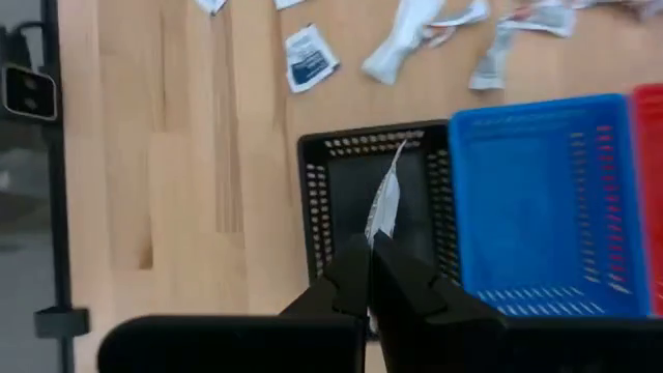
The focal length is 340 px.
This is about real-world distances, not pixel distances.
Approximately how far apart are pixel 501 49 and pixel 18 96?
0.424 meters

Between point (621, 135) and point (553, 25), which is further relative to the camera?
point (553, 25)

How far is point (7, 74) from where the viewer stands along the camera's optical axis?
0.951 ft

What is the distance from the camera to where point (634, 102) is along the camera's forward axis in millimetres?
215

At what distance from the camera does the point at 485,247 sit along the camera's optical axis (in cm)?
27.7

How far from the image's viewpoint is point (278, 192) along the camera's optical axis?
0.992 feet

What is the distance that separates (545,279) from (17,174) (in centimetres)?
51.9

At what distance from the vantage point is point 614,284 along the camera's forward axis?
233 millimetres

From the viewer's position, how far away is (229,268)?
1.009 ft

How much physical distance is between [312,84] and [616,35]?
0.251 metres

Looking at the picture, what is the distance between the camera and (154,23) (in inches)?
12.68

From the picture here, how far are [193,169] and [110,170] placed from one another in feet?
0.291

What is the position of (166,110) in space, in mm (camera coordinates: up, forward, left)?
(76, 319, 160)

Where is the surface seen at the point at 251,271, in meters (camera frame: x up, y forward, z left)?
(-0.075, 0.305, 0.074)

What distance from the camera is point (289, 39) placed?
0.991 ft

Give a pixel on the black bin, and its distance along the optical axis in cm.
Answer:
(312, 208), 25.6 cm

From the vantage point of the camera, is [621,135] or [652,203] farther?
[652,203]
